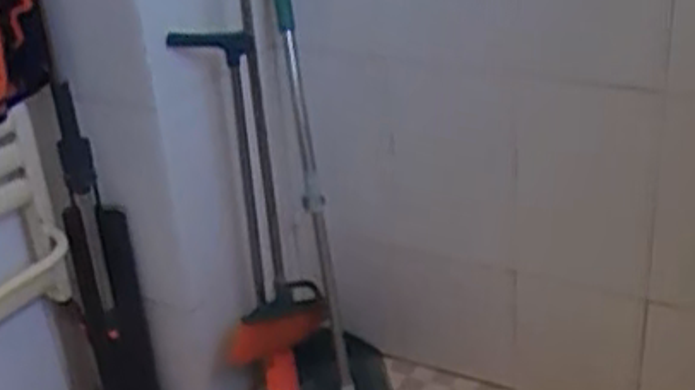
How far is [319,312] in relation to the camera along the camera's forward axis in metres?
1.935

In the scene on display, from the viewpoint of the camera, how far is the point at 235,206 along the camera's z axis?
1.739 meters

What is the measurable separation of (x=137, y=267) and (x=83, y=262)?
99mm

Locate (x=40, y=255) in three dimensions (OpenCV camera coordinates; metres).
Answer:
(-0.565, 0.112, 1.797)

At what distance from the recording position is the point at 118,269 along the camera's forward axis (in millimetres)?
1747

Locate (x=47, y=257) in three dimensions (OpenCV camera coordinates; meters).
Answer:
(-0.554, 0.116, 1.802)

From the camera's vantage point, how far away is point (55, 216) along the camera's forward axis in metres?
1.754

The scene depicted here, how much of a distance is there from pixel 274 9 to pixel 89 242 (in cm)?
53.9

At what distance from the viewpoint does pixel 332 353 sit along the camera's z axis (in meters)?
1.931

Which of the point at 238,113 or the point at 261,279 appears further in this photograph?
the point at 261,279

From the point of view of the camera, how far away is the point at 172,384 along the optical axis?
191.4 cm

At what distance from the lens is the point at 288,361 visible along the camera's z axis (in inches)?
74.90

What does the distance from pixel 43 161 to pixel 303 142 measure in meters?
0.459

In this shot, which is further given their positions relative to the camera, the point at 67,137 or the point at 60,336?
the point at 60,336

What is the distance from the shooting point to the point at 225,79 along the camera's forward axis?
5.465 feet

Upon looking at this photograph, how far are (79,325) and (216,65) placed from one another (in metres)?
0.581

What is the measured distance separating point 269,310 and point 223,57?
18.90 inches

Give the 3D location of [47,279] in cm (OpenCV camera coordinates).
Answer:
(-56.1, 15.9, 182.4)

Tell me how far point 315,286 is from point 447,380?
0.349m

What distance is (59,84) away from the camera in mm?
1612

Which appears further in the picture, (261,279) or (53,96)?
(261,279)
